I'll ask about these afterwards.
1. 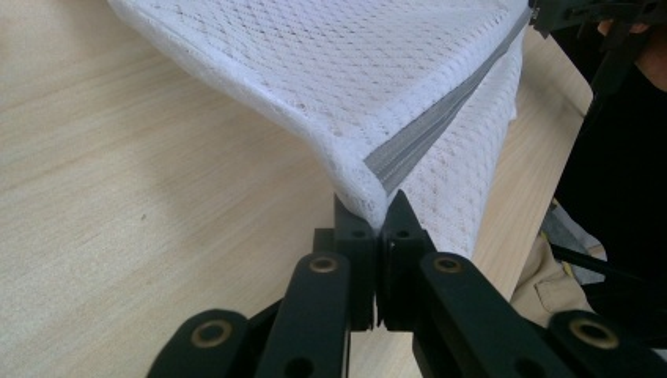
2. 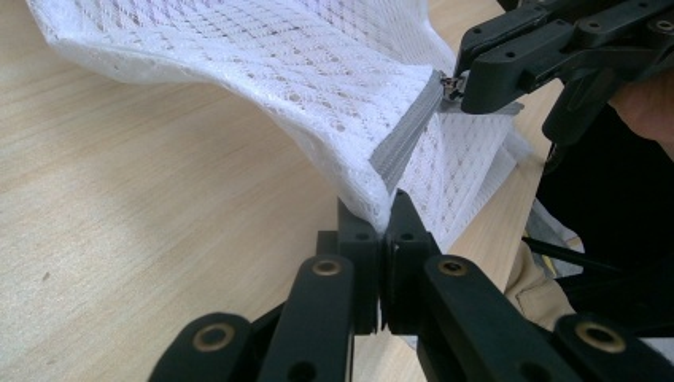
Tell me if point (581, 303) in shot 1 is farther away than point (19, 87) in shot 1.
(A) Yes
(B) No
(A) Yes
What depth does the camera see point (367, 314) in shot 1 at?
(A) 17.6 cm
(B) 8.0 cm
(B) 8.0 cm
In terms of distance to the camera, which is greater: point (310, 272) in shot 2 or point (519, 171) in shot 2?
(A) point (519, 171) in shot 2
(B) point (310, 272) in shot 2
(A) point (519, 171) in shot 2
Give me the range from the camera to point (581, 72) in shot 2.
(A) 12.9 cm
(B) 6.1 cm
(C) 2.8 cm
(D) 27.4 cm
(A) 12.9 cm
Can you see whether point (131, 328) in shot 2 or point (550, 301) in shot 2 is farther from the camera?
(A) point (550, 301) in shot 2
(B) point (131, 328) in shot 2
(A) point (550, 301) in shot 2
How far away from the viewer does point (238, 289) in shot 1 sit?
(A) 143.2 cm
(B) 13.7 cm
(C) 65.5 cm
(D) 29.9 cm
(B) 13.7 cm
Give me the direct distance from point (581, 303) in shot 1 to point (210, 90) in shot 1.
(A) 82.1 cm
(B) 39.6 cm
(B) 39.6 cm
